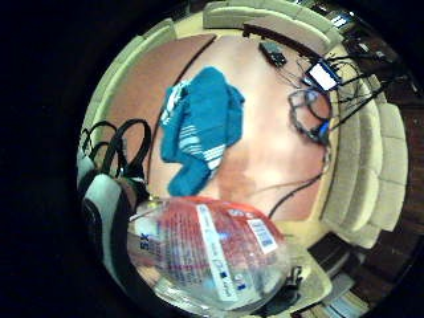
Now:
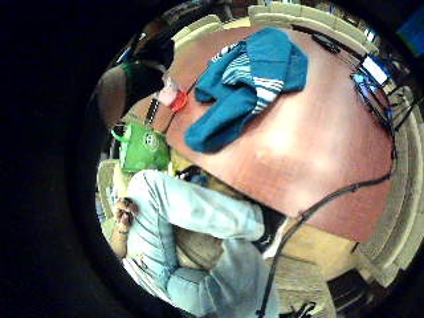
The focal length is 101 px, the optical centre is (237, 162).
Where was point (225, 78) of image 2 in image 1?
[182, 149]
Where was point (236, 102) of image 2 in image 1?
[196, 170]
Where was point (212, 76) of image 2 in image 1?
[170, 144]
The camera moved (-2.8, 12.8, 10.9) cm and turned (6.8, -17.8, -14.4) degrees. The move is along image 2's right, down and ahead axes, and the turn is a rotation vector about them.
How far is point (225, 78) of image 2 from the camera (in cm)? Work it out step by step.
In image 1: (182, 149)
Lens distortion: too large to triangulate
Depth ≈ 14.8 cm
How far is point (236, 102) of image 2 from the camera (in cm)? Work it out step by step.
In image 1: (196, 170)
Lens distortion: too large to triangulate
Depth ≈ 14.4 cm
